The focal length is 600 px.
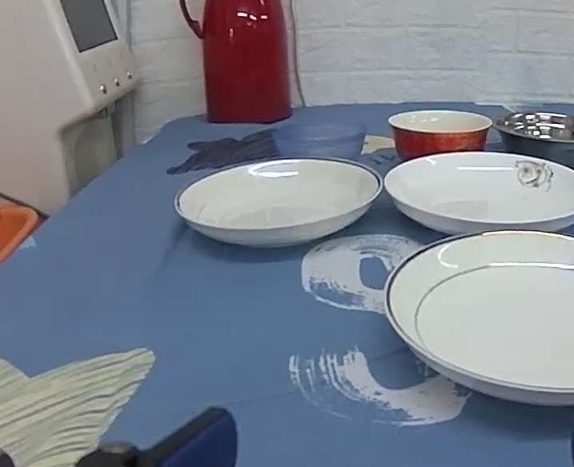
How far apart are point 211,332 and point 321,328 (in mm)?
69

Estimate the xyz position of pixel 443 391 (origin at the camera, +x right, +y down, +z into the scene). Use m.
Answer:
(0.078, 0.081, 0.290)

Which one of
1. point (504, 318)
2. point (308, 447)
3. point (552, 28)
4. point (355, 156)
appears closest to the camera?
point (308, 447)

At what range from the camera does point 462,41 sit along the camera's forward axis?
0.946m

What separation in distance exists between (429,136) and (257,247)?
0.219m

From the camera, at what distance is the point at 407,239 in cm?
46.3

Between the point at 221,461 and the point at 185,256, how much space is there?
0.352 meters

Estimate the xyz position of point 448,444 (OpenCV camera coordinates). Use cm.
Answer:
(7.2, 9.7, 25.4)

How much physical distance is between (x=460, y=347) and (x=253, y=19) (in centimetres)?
69.8

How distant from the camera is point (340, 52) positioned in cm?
97.7

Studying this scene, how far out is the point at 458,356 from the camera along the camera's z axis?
0.301 m

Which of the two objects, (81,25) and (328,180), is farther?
(81,25)

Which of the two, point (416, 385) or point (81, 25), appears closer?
point (416, 385)

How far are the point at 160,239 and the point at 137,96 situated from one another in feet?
1.991

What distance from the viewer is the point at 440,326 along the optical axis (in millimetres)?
327

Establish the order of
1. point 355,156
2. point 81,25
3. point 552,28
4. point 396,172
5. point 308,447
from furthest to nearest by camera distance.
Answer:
point 552,28 → point 81,25 → point 355,156 → point 396,172 → point 308,447

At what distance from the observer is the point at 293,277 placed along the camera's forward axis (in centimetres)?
42.5

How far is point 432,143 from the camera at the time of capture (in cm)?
56.7

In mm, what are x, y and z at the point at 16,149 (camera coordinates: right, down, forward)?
(-416, -129, 834)

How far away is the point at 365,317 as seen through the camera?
365mm

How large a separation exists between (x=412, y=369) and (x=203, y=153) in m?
0.510

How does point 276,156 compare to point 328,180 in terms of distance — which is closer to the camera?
point 328,180

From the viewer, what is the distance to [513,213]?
19.28 inches
